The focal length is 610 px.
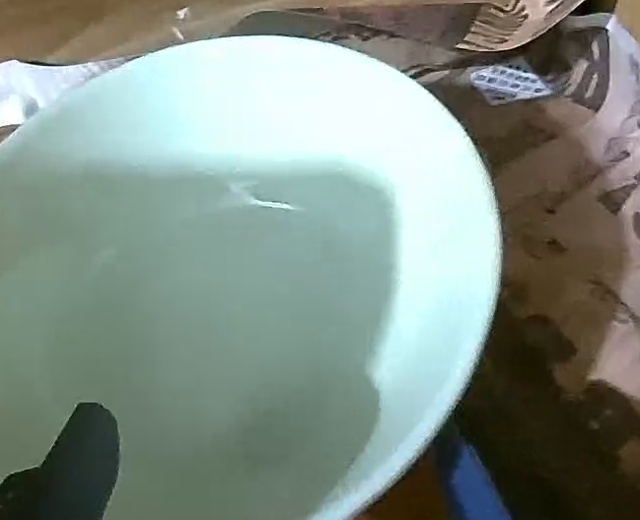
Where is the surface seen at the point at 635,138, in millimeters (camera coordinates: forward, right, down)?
(185, 108, -41)

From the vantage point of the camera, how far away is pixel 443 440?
9.8 centimetres

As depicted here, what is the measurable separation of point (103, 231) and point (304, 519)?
0.391 ft

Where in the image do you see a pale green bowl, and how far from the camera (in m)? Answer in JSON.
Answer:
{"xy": [191, 298], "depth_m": 0.168}

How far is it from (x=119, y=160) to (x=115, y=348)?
0.06 metres

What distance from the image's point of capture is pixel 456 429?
96 millimetres

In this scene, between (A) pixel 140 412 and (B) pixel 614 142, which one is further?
(B) pixel 614 142

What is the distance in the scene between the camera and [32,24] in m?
0.21

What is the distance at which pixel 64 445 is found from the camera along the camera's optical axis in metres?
0.09

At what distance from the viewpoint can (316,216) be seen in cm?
16.4

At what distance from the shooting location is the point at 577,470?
0.12 meters

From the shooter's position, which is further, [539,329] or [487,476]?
[539,329]

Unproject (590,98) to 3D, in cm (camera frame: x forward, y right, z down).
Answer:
(20.4, 10.0, -5.9)

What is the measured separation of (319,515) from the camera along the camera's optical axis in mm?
86

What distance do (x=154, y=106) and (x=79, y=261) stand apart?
0.05m

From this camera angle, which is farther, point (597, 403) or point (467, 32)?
point (467, 32)

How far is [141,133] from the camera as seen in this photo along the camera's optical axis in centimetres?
17.1

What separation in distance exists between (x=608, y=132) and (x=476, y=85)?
0.05m
